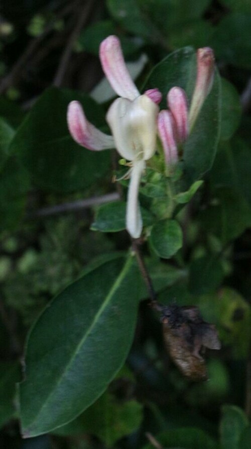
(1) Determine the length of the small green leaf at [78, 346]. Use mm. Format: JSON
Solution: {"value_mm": 45}
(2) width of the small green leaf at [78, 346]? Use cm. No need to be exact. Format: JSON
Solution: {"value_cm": 2}
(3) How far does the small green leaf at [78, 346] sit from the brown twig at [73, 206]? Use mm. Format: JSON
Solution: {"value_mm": 80}
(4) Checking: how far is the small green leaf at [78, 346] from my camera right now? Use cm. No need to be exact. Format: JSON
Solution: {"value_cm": 22}
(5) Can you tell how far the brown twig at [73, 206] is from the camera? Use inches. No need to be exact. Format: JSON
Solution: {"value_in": 11}
